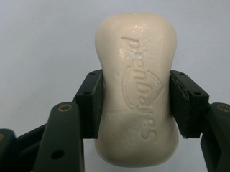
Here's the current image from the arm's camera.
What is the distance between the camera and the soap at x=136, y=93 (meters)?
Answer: 0.080 m
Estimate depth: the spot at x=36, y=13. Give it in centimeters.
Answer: 18.1 cm
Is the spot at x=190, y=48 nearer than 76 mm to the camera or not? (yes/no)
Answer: no
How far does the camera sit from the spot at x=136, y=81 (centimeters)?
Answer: 8.0 cm
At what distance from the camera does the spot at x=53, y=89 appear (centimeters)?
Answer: 16.8 cm
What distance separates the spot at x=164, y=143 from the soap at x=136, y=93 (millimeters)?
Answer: 29 mm
